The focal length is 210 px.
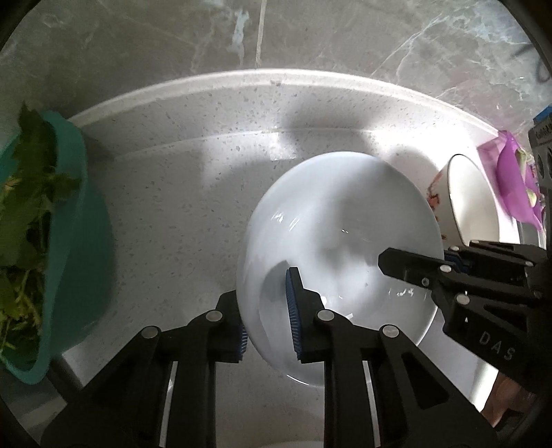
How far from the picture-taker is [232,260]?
0.523 ft

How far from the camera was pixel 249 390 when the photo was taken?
12.8 centimetres

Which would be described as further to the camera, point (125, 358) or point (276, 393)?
point (276, 393)

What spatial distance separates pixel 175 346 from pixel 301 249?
9.2cm

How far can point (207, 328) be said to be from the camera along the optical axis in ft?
0.212

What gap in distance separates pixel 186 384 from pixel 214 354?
0.018m

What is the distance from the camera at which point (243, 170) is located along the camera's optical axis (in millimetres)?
179

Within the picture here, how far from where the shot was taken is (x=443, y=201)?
0.564 ft

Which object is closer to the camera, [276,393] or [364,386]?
[364,386]

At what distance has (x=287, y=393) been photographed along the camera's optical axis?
0.130 m

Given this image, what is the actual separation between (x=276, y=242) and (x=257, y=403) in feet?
0.451

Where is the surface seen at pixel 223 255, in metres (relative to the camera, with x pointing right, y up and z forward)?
(-0.035, -0.026, 0.159)

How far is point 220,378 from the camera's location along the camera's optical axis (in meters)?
0.129

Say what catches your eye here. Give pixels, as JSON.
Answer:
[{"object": "white bowl", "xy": [469, 207]}, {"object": "teal bowl", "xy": [69, 241]}, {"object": "pale blue-white bowl", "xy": [338, 241]}, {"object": "speckled white counter", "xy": [179, 193]}]

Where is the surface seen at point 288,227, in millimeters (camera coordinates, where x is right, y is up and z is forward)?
(12, -3, 126)

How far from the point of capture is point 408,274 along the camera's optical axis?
0.368 feet

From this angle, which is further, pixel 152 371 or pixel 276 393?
pixel 276 393

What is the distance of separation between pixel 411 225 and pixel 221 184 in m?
0.151
